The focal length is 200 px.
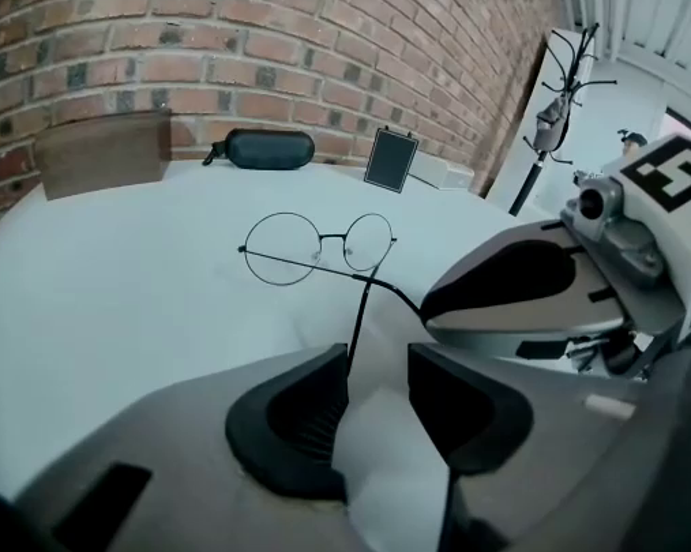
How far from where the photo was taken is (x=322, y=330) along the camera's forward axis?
14.9 centimetres

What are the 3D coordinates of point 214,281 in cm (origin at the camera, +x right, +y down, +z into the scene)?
(-10.3, 0.7, 15.4)

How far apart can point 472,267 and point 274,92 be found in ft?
1.522

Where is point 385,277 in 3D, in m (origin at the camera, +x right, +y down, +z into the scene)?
(0.039, 0.002, 0.204)

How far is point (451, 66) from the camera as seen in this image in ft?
1.319

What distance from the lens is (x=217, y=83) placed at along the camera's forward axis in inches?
9.81

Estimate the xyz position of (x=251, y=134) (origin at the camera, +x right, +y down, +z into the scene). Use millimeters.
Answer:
(-166, -228, 287)

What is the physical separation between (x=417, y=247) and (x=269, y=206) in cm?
20.2

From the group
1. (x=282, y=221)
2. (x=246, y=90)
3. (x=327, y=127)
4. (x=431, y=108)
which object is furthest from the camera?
(x=431, y=108)

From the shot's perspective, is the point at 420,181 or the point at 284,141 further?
the point at 420,181

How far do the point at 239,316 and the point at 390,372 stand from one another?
0.110 m

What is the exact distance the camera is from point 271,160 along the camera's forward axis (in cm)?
32.4

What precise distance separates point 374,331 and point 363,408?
2.21 inches

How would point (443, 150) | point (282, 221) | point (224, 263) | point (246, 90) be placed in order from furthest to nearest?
point (443, 150) > point (246, 90) > point (282, 221) > point (224, 263)

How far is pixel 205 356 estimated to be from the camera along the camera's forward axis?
11.5cm

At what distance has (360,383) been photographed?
12.7 centimetres

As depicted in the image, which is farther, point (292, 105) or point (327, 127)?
point (327, 127)

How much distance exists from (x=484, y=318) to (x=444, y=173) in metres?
0.570

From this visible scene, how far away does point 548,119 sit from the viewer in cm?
44.2

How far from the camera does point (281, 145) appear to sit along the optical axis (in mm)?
315

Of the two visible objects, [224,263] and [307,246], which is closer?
[224,263]

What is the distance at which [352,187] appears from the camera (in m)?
0.370

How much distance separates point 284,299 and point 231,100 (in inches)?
15.62
